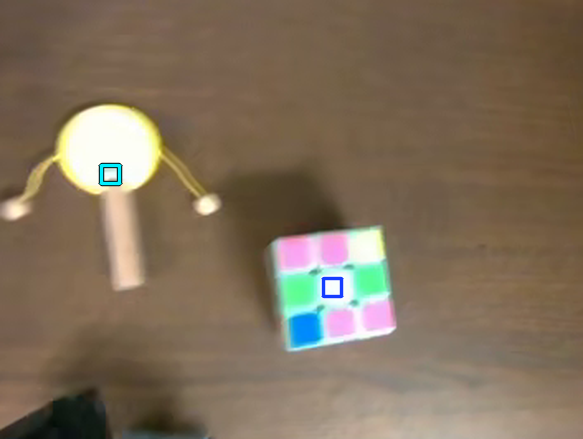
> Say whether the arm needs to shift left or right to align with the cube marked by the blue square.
left
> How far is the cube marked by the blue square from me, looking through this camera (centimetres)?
about 27.8 centimeters
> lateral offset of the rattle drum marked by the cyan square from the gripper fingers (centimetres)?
left 14.4 centimeters
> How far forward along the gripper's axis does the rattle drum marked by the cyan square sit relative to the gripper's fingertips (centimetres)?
about 20.8 centimeters
